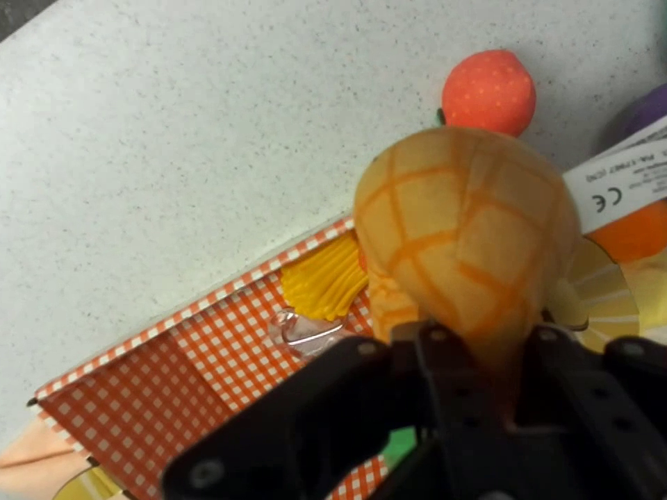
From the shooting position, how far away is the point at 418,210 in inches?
5.49

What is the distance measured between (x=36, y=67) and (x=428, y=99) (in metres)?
0.237

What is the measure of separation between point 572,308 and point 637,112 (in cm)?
12.7

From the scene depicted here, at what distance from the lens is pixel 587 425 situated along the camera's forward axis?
0.282 feet

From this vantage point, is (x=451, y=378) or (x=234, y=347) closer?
(x=451, y=378)

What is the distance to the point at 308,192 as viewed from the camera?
34.1 cm

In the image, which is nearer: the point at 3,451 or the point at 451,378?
the point at 451,378

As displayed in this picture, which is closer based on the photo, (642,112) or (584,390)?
(584,390)

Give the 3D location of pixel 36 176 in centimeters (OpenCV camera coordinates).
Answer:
(-19.3, -4.8, 34.6)

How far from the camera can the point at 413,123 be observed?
319 mm

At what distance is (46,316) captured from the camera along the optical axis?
389 mm

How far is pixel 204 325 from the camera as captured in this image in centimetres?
37.6

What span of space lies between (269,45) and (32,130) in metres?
0.161

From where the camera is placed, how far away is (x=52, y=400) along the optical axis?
30.0 centimetres

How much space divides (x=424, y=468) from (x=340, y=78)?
0.266 m

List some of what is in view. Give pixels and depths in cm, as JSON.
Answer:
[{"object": "pineapple plush", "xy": [466, 222], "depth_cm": 13.3}, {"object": "orange plush", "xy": [644, 233], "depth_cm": 29.5}]

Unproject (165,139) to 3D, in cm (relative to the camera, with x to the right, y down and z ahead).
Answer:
(-10.6, -7.0, 33.1)

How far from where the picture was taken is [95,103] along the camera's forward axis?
0.324 metres
